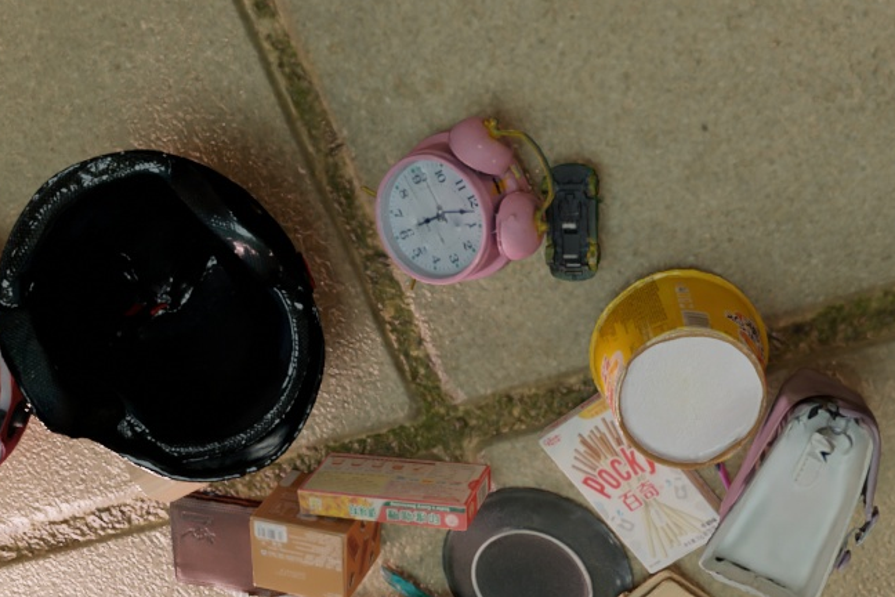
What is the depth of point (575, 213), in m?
0.956
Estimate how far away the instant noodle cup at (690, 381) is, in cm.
95.0
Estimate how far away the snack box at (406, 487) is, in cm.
112.4
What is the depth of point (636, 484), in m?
1.055
